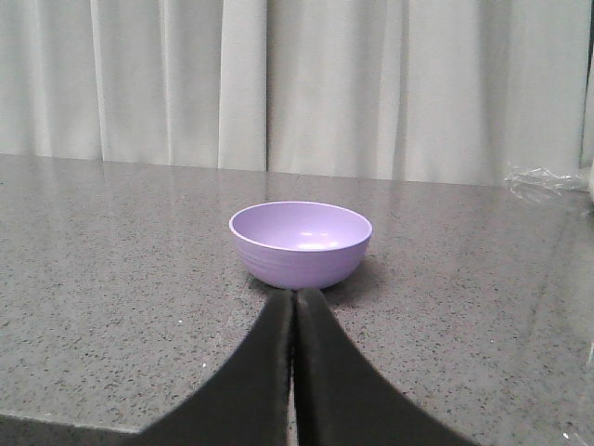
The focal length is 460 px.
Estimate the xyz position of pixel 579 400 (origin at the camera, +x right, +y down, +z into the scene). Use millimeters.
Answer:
(181, 123, 295)

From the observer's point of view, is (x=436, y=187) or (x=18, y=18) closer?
(x=436, y=187)

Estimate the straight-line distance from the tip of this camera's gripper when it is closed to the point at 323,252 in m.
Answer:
0.25

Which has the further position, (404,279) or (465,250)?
(465,250)

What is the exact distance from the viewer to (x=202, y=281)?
432mm

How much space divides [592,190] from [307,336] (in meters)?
0.71

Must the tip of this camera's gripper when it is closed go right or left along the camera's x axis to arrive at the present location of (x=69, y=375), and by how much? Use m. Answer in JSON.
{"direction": "left", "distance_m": 0.147}

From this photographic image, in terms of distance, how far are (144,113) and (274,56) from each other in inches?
10.69

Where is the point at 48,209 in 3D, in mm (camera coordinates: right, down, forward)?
(-327, 2, 615)

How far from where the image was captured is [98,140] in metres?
0.90

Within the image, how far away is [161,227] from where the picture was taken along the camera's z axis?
56.5 cm

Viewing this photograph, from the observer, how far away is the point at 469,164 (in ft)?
2.72

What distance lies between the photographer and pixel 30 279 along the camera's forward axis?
42.7cm

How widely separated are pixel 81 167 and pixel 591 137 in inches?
35.16

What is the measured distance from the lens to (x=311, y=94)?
83.7cm

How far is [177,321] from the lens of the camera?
1.198 ft

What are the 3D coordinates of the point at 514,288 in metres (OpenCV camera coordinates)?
(0.209, 0.077, 0.443)

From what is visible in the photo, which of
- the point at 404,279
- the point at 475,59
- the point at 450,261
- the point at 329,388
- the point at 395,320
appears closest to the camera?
the point at 329,388

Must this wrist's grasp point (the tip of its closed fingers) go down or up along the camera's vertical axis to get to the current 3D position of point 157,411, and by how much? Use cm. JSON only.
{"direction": "down", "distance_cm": 9.0}

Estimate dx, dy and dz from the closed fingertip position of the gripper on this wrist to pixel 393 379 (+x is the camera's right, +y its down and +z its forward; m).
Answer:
(0.066, 0.084, 0.188)

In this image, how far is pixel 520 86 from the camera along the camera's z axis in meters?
0.80

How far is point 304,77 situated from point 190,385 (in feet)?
2.12

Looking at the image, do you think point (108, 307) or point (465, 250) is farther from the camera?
point (465, 250)

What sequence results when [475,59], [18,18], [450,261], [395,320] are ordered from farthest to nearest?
[18,18]
[475,59]
[450,261]
[395,320]

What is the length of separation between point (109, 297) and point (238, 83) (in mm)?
521

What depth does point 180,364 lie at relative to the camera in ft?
1.03

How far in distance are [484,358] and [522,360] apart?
1.06 inches
